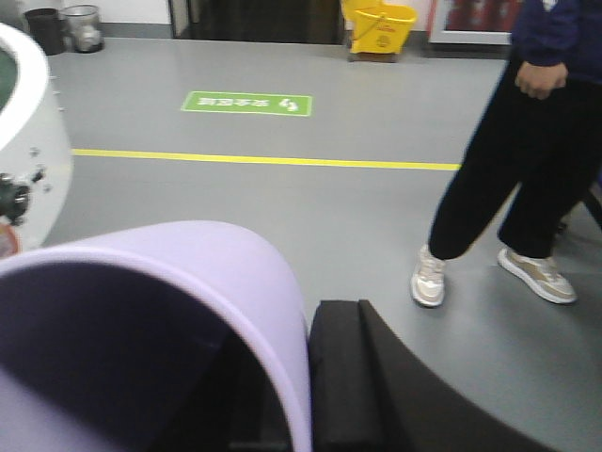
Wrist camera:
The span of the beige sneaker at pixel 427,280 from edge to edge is 10.2 cm.
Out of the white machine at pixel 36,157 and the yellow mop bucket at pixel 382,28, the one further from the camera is the yellow mop bucket.
